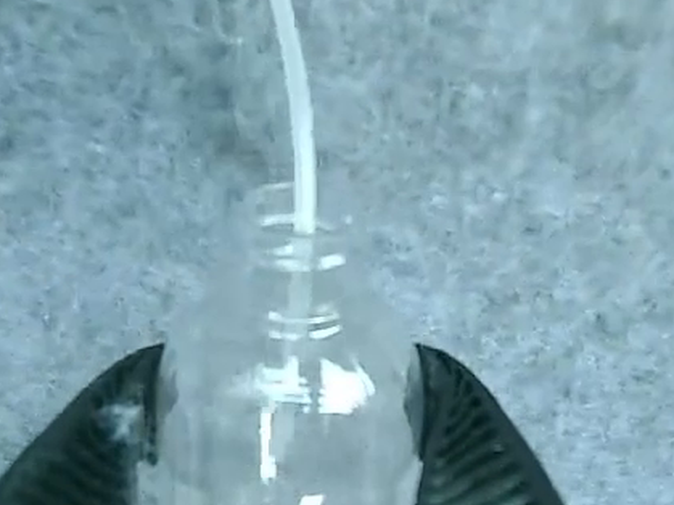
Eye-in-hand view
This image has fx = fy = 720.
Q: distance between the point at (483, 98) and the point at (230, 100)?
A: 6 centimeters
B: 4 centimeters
A
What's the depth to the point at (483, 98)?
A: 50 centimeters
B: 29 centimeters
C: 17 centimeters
C
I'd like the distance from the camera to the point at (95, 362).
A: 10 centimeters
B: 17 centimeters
B
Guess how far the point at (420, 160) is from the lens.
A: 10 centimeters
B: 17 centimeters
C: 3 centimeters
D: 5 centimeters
B
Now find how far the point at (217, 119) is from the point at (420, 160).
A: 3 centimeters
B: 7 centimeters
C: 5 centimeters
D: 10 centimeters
C
